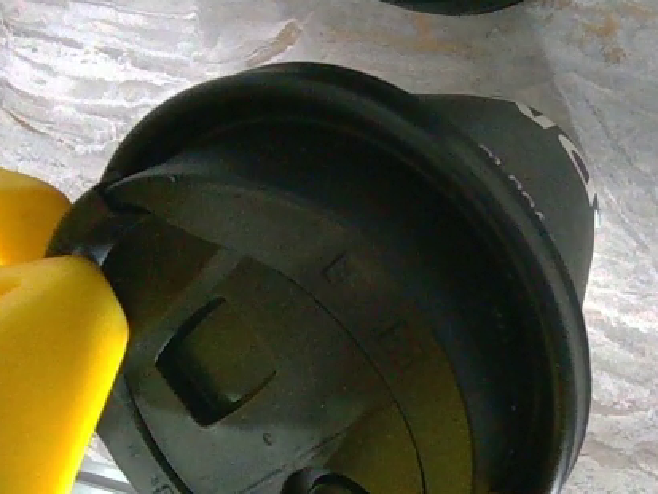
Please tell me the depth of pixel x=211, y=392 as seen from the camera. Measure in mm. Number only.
96
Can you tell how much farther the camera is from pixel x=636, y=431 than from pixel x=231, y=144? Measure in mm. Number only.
98
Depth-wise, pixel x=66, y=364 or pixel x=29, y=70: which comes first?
pixel x=66, y=364
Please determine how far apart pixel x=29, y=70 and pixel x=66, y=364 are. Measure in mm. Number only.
230
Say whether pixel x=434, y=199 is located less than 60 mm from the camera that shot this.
No.
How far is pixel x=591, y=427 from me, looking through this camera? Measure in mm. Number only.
191
